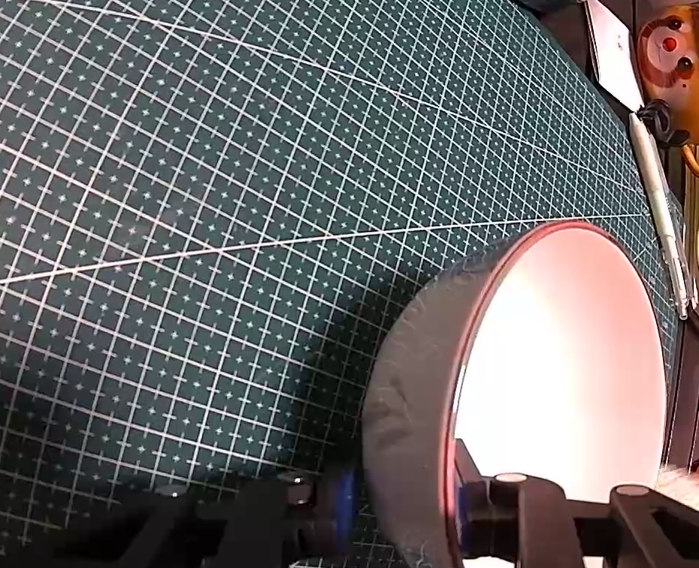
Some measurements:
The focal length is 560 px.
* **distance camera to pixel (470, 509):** 10.5 cm
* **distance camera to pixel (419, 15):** 20.5 cm
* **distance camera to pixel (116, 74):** 13.8 cm
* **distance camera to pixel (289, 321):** 16.0 cm
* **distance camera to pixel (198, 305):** 14.6 cm
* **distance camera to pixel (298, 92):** 17.0 cm
